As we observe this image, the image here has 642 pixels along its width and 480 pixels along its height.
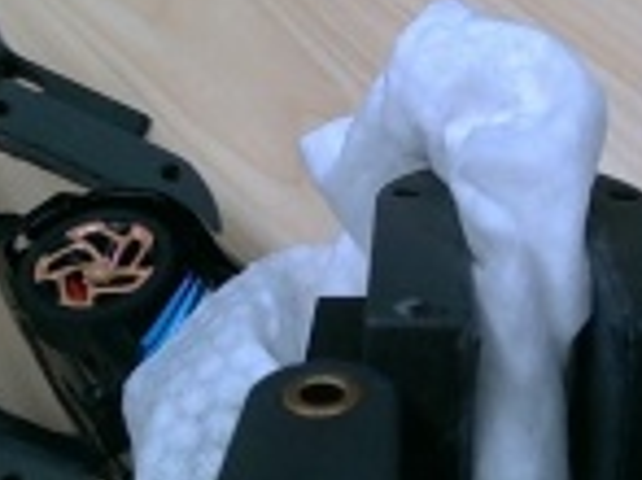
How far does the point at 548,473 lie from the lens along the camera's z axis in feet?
0.268

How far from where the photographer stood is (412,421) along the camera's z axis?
73mm

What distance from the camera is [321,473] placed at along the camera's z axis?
6.0 cm

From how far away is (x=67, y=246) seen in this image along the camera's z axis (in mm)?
145

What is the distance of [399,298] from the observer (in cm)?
7.5

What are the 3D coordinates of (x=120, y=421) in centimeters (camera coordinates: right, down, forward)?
(-2.9, 2.6, 14.4)

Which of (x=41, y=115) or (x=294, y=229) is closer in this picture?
(x=41, y=115)

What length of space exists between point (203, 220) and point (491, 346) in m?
0.073

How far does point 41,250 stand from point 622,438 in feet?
0.321

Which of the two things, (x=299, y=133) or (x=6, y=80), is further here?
(x=299, y=133)

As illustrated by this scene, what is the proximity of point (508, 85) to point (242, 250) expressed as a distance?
132 mm

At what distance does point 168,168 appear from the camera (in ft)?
0.492

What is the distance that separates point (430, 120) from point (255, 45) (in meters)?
0.173

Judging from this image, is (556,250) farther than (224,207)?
No

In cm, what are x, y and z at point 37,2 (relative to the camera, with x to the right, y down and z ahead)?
(-8.5, -7.2, 29.0)

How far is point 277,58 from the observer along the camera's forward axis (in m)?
0.256

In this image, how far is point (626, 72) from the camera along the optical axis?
9.10 inches

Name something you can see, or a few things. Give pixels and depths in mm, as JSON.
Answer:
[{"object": "wipe", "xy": [478, 120], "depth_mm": 92}]
